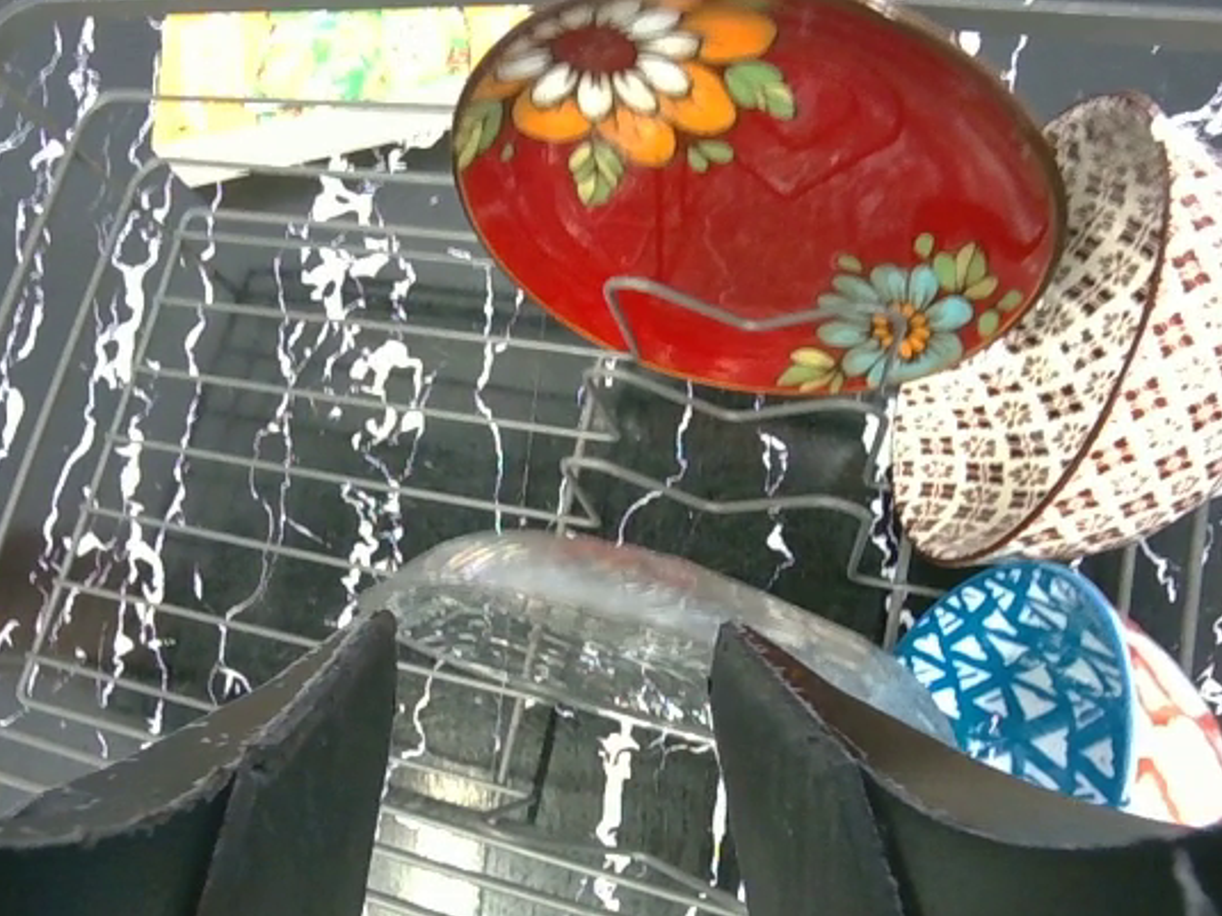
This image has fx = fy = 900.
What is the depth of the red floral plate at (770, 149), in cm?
22.4
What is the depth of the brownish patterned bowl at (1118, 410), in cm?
17.9
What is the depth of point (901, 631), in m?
0.29
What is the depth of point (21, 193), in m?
0.43
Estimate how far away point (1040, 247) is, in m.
0.21
